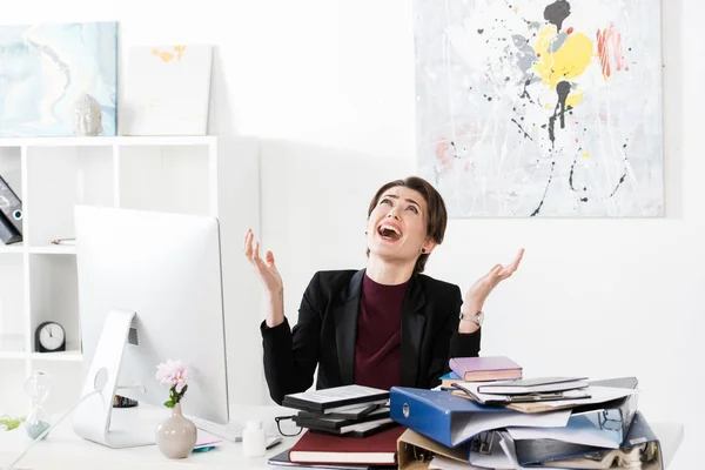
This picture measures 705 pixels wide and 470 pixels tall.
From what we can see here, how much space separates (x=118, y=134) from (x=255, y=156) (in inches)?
24.1

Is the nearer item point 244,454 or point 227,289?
point 244,454

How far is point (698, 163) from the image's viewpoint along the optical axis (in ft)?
11.4

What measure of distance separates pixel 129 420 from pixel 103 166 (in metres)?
1.94

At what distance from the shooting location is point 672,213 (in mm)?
3494

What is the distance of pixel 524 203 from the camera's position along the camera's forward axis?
363cm

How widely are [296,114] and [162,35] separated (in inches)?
26.2

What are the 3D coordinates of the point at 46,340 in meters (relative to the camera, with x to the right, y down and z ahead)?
(-1.22, 0.42, 3.88)

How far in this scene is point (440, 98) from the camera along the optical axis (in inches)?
146

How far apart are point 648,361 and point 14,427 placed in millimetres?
2210

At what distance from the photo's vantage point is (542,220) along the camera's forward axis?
143 inches

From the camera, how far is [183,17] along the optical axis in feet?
13.1

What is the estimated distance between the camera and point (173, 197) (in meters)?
4.02

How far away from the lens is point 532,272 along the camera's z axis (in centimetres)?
367

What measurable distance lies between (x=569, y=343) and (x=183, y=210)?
1639 millimetres

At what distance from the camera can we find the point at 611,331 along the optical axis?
3600 millimetres

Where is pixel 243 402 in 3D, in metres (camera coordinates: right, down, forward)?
(-0.43, 0.66, 3.81)

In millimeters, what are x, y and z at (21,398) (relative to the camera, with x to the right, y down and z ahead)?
(-1442, 715, 4227)

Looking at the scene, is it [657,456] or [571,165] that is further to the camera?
[571,165]

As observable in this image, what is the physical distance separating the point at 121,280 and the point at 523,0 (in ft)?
6.78

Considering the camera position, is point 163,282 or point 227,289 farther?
point 227,289
